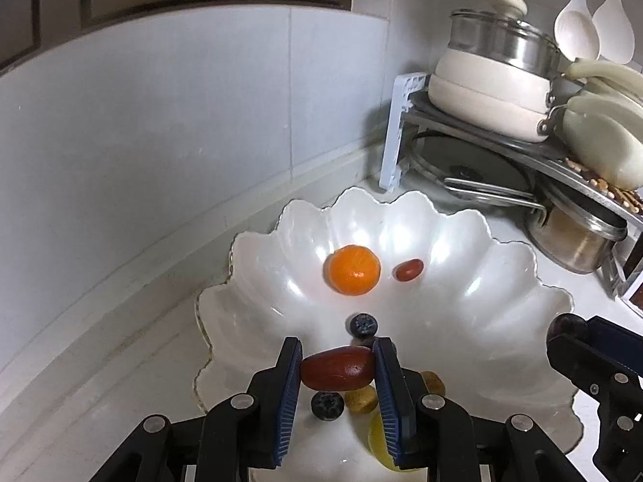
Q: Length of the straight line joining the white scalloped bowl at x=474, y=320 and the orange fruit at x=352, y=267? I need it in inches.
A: Around 5 in.
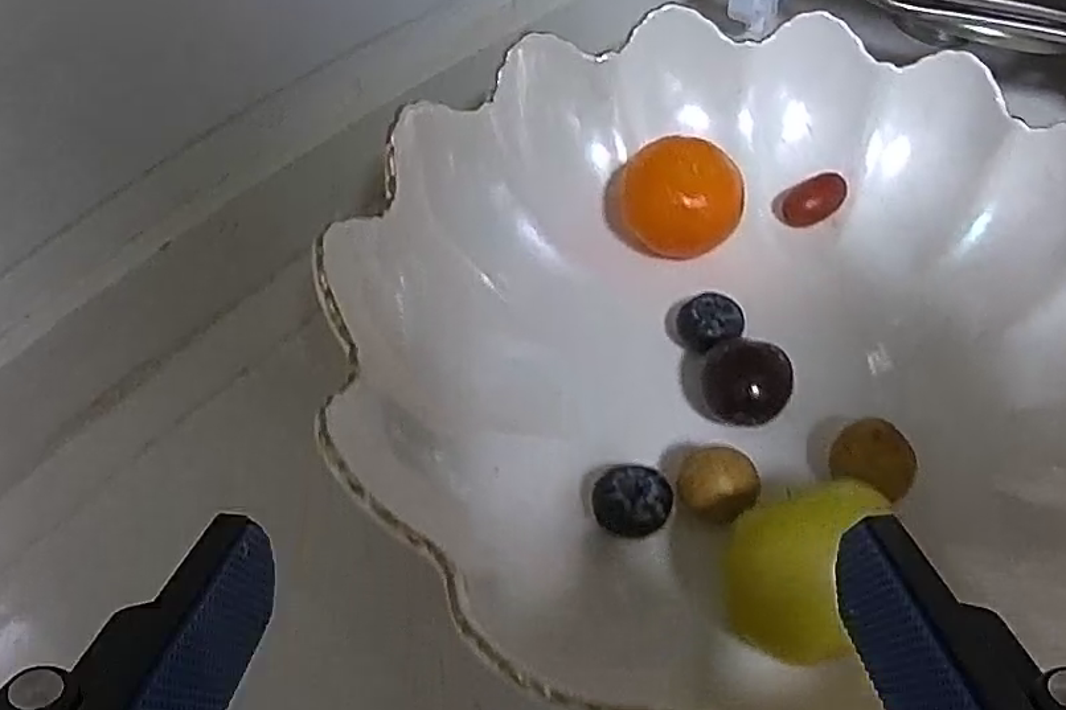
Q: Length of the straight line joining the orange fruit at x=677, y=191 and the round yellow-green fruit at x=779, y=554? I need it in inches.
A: Around 5 in.
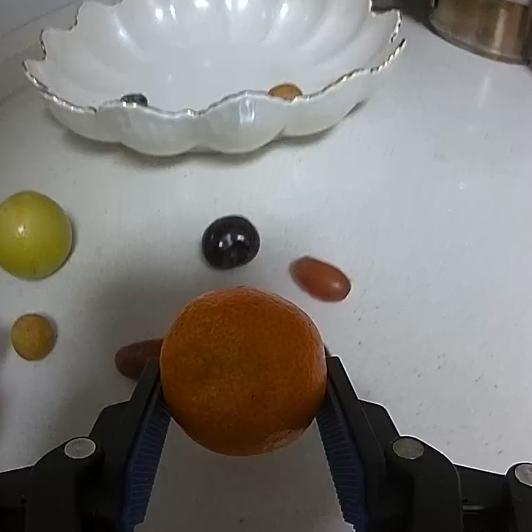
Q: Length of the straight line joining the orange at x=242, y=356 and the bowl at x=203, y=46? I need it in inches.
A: Around 14 in.
